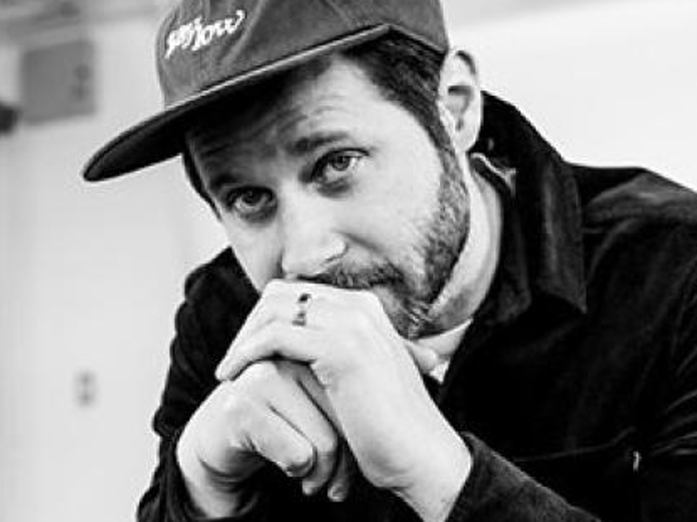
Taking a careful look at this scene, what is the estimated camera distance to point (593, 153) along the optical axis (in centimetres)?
329

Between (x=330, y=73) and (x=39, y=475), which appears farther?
(x=39, y=475)

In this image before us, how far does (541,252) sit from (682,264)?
0.11m

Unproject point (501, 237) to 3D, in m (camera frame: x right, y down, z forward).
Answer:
(0.13, -0.02, 1.20)

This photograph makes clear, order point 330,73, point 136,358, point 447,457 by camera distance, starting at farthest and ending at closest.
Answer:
point 136,358 > point 330,73 > point 447,457

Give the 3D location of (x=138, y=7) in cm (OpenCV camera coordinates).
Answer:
(-57, -69, 387)

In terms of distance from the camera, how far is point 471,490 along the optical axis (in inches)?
33.7

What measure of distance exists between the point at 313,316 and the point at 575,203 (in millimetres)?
362

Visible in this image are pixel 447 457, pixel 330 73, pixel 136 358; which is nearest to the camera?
pixel 447 457

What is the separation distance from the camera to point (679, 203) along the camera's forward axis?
1138 millimetres

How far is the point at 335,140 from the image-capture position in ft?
3.32

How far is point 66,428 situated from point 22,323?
322 millimetres

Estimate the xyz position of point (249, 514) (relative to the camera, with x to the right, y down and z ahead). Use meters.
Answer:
(-0.07, 0.18, 1.03)

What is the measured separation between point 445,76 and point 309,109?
179mm

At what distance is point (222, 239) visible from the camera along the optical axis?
3539 mm

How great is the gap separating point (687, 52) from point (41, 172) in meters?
1.74

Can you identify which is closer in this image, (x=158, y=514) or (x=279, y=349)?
(x=279, y=349)

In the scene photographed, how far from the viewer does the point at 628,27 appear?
3391mm

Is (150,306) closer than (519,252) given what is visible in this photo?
No

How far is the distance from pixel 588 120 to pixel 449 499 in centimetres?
257

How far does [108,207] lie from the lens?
12.4 feet

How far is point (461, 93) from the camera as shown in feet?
3.83

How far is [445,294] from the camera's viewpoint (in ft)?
3.77
